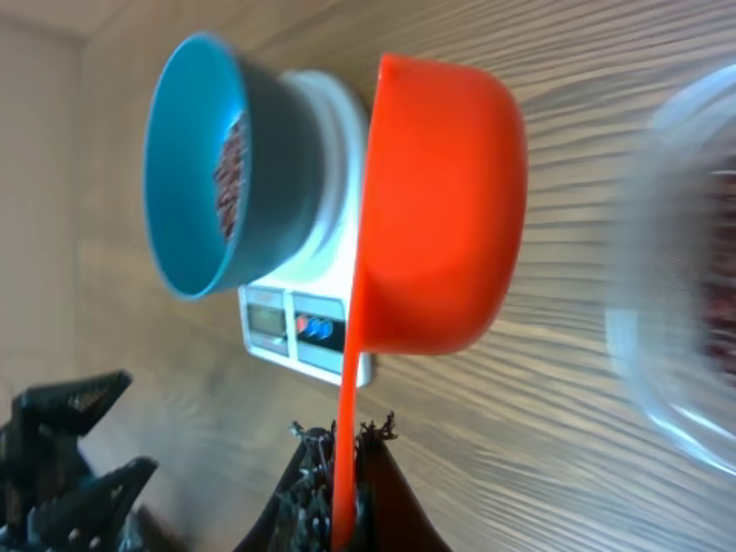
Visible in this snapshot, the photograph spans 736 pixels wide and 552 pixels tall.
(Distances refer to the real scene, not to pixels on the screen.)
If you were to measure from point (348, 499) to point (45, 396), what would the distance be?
42.6 cm

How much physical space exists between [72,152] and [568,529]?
1020mm

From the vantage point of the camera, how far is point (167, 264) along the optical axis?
1.181 ft

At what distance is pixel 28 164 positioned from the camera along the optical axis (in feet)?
2.920

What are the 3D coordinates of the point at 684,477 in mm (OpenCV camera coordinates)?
(129, 82, 205)

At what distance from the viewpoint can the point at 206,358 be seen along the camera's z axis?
0.538m

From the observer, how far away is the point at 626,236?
22.0cm

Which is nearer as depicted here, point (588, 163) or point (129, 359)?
point (588, 163)

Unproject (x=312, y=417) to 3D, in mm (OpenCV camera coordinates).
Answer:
(-45, 113, 396)

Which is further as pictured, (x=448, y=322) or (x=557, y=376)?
(x=557, y=376)

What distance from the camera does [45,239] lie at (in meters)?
0.934

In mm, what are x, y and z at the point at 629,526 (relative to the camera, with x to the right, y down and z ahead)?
(115, 110, 221)

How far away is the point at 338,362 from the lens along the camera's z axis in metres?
0.343

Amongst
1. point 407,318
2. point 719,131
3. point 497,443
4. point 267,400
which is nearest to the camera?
point 407,318

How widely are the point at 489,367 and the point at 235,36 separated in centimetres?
40.4

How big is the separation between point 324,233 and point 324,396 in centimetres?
13.3

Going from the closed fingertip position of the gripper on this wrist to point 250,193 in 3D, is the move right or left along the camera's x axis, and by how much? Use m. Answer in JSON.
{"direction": "left", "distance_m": 0.059}

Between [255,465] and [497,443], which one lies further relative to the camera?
[255,465]

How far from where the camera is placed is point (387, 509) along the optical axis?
6.3cm

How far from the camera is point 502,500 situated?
268 mm

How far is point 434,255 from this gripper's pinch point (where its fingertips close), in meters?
0.041

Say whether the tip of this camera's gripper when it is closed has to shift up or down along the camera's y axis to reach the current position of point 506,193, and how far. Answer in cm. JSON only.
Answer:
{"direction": "up", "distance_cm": 5.0}

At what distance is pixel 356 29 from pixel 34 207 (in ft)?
2.744

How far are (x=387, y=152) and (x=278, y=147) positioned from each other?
0.192 metres

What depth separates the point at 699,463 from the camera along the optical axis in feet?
0.660

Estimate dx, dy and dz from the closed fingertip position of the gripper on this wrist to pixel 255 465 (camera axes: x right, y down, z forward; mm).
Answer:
(-103, 143, 370)

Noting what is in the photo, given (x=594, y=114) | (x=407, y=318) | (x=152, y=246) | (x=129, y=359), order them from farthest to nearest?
1. (x=129, y=359)
2. (x=152, y=246)
3. (x=594, y=114)
4. (x=407, y=318)
